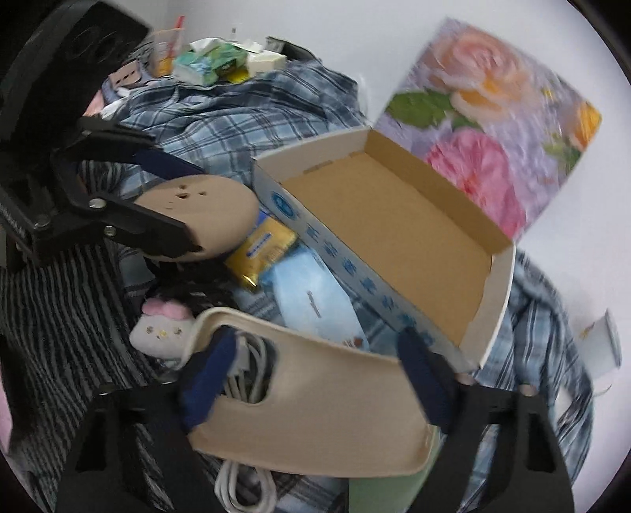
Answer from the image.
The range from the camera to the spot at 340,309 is 134 mm.
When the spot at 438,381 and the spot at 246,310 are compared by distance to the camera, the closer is the spot at 438,381.
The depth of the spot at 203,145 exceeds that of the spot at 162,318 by 138 mm.
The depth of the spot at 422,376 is 79 mm.
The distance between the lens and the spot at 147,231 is 86 mm.
